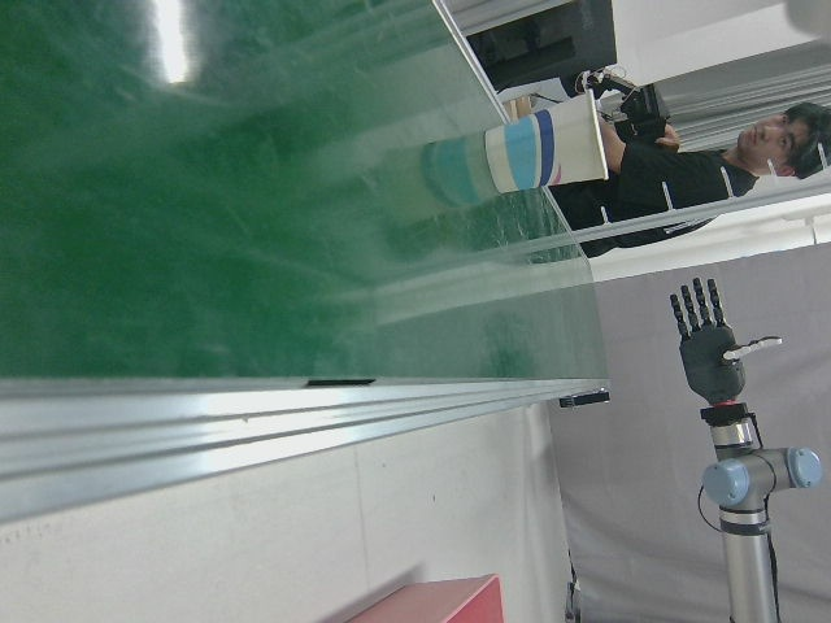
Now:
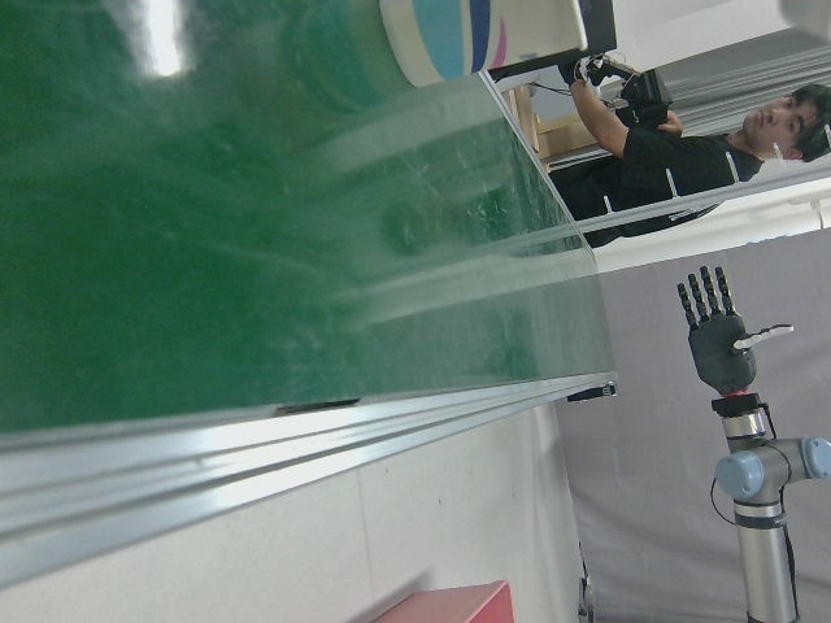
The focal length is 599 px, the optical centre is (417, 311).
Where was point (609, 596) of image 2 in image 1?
[596, 600]
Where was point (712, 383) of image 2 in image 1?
[701, 392]
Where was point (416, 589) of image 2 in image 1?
[409, 581]
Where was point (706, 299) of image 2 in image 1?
[698, 310]
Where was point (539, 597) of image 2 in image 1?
[528, 598]
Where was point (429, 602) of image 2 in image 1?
[421, 593]
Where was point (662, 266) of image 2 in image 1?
[657, 277]
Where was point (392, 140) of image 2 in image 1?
[404, 153]
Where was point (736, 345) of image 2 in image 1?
[726, 356]
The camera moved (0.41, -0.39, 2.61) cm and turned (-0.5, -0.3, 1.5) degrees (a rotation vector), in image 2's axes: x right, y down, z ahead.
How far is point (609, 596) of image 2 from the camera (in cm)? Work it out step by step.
Same point in image 1: (596, 600)
Lens distortion: small
Without the rotation = (596, 600) rotated by (0.5, 0.3, -1.5) degrees = (606, 589)
Disparity in y = 589 - 596 = -7 px, too small to triangulate
Depth by eye ≈ 158.3 cm
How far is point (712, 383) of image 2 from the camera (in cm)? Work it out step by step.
Same point in image 1: (701, 392)
Lens distortion: small
Without the rotation = (701, 392) rotated by (0.5, 0.3, -1.5) degrees = (706, 379)
Disparity in x = 706 - 712 = -6 px, too small to triangulate
Depth by eye ≈ 121.3 cm
